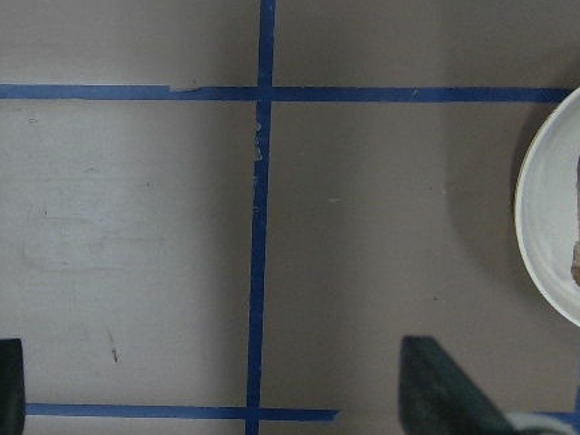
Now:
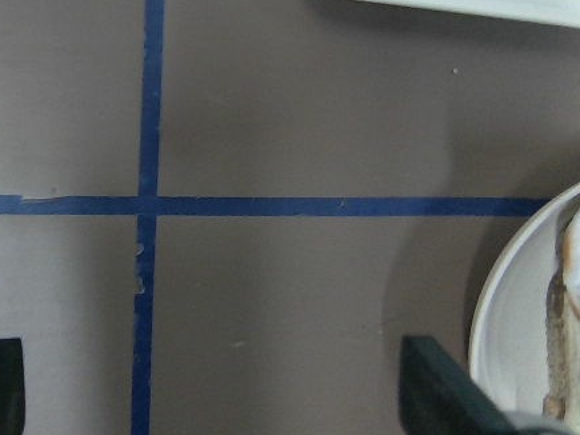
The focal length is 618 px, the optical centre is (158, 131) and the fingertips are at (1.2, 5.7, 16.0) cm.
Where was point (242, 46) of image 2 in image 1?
out of view
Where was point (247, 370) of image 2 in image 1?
[340, 220]
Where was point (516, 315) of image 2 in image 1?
[552, 180]
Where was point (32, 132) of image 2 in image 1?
[177, 38]
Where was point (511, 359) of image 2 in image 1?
[548, 215]
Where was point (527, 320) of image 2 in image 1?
[561, 183]
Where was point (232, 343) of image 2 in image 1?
[329, 199]
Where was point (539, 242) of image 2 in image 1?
[570, 122]
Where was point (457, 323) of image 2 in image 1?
[504, 187]
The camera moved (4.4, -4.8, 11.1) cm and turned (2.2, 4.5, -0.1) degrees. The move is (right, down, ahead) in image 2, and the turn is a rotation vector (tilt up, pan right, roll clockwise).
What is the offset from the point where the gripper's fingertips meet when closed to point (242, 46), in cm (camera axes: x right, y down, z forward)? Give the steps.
Same point in image 1: out of view, so can't triangulate
Estimated depth ~ 30.9 cm
Right of the camera = (x - centre x) * depth / focal length = (242 - 158) * 30.9 / 618 = 4.2 cm
Down from the camera = (y - centre y) * depth / focal length = (46 - 131) * 30.9 / 618 = -4.2 cm
From the fingertips = (right, down, depth) - fingertips = (4.2, -4.2, 30.9) - (1.2, 5.7, 16.0) = (3.0, -9.9, 14.9) cm
Between the fingers? no
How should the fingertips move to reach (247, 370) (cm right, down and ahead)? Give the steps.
Same point in image 1: (340, 220)
Lens distortion: small
With the camera's turn undone = (340, 220) rotated by (-2.2, -4.5, 0.1) degrees = (289, 243)
Shift in y = 243 - 370 = -127 px
Pixels from centre = 243 - 131 = 112 px
Depth = (focal length * move down - pixels from centre * move ahead) / shift = (618 * (-4.8) - 112 * 11.1) / (-127) = (-2966.4 - 1243.2) / (-127) = -4209.6 / (-127) = 33.1 cm
Right of the camera = (x - centre x) * depth / focal length = (247 - 158) * 33.1 / 618 = 4.8 cm
Down from the camera = (y - centre y) * depth / focal length = (370 - 131) * 33.1 / 618 = 12.8 cm
From the fingertips = (right, down, depth) - fingertips = (4.8, 12.8, 33.1) - (1.2, 5.7, 16.0) = (3.6, 7.1, 17.1) cm
Between the fingers? no
